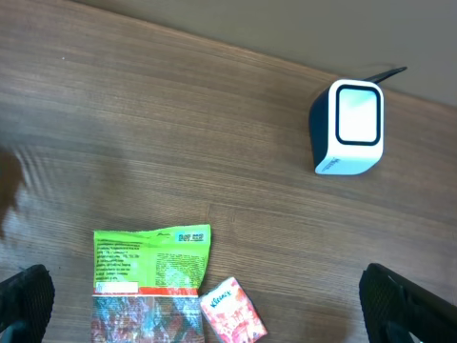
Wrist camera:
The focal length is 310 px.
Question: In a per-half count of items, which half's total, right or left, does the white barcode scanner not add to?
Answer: Left

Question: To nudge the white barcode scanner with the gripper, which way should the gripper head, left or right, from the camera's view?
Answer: Right

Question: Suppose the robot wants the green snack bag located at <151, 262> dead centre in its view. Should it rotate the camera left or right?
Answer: Left

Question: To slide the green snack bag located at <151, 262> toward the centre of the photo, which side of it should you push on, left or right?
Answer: Left

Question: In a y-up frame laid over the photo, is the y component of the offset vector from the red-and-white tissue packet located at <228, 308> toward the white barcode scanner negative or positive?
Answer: Positive

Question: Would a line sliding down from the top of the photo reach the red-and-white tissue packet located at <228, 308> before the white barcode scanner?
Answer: No

